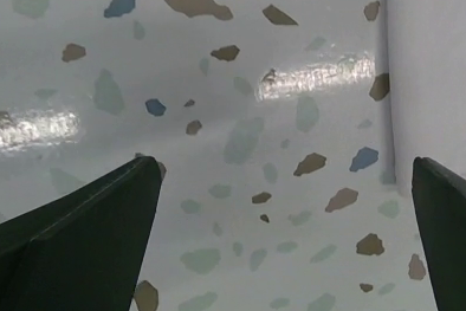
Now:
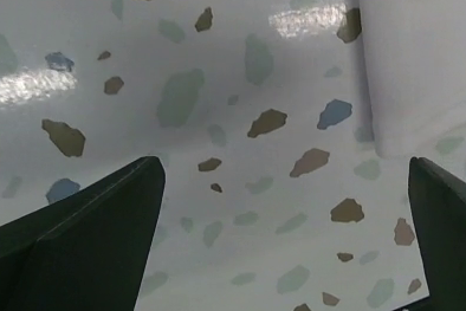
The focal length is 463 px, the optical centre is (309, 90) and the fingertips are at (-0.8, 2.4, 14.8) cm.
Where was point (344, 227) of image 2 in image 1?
[367, 260]
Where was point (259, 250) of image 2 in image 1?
[295, 276]
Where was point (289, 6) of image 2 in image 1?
[334, 70]
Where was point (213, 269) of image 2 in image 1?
[255, 292]
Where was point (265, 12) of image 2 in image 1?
[315, 74]
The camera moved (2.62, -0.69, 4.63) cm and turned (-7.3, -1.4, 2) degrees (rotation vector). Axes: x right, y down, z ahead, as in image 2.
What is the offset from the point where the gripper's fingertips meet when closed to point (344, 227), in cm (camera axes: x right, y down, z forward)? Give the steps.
Match in image 1: (367, 260)
Lens distortion: small
Without the rotation = (367, 260) rotated by (7.3, 1.4, -2) degrees = (381, 194)
Parallax in x = 381 - 344 = 37 px
Pixels from centre = 381 - 309 = 72 px
Depth = (focal length * move right - pixels from centre * move ahead) / parallax = (463 * 2.62 - 72 * 4.63) / 37 = (1213.06 - 333.36) / 37 = 879.7 / 37 = 23.8 cm
Right of the camera = (x - centre x) * depth / focal length = (344 - 309) * 23.8 / 463 = 1.8 cm
Down from the camera = (y - centre y) * depth / focal length = (227 - 90) * 23.8 / 463 = 7.0 cm
From the fingertips = (right, down, depth) - fingertips = (1.8, 7.0, 23.8) - (-0.8, 2.4, 14.8) = (2.6, 4.6, 9.0) cm
Between the fingers? no
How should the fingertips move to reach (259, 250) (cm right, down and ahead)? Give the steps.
Match in image 1: (295, 276)
Lens distortion: small
Without the rotation = (295, 276) rotated by (7.3, 1.4, -2) degrees = (312, 211)
Parallax in x = 312 - 259 = 53 px
Pixels from centre = 312 - 309 = 3 px
Depth = (focal length * move right - pixels from centre * move ahead) / parallax = (463 * 2.62 - 3 * 4.63) / 53 = (1213.06 - 13.89) / 53 = 1199.17 / 53 = 22.6 cm
Right of the camera = (x - centre x) * depth / focal length = (259 - 309) * 22.6 / 463 = -2.4 cm
Down from the camera = (y - centre y) * depth / focal length = (250 - 90) * 22.6 / 463 = 7.8 cm
From the fingertips = (right, down, depth) - fingertips = (-2.4, 7.8, 22.6) - (-0.8, 2.4, 14.8) = (-1.6, 5.4, 7.8) cm
Between the fingers? no
